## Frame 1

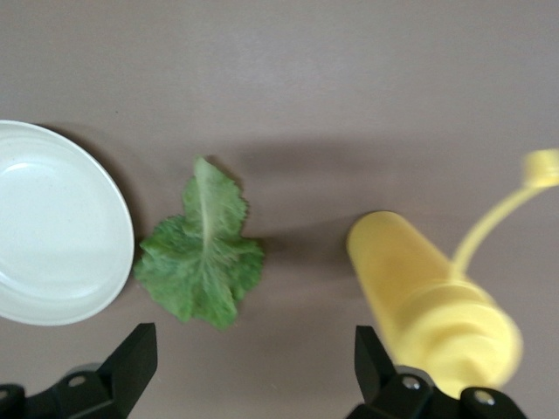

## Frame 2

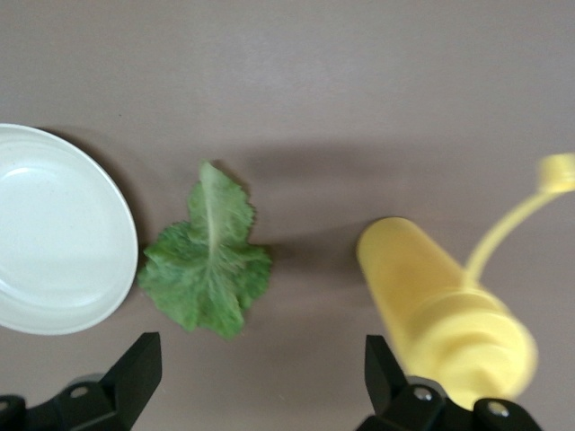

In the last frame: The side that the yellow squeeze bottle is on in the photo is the right.
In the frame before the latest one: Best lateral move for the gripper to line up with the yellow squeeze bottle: right.
